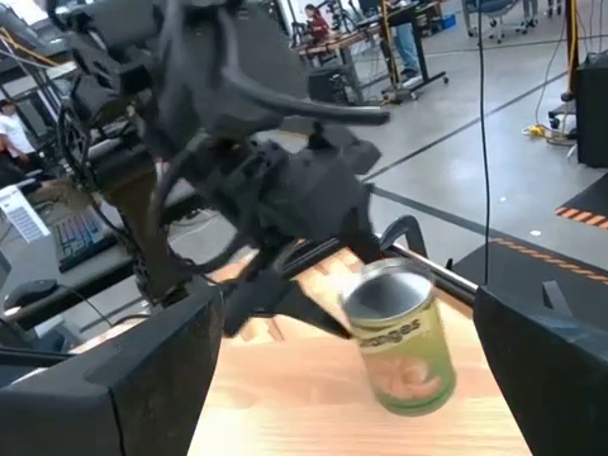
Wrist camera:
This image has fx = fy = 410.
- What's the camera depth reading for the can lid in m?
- 0.30 metres
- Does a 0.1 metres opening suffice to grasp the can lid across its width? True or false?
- true
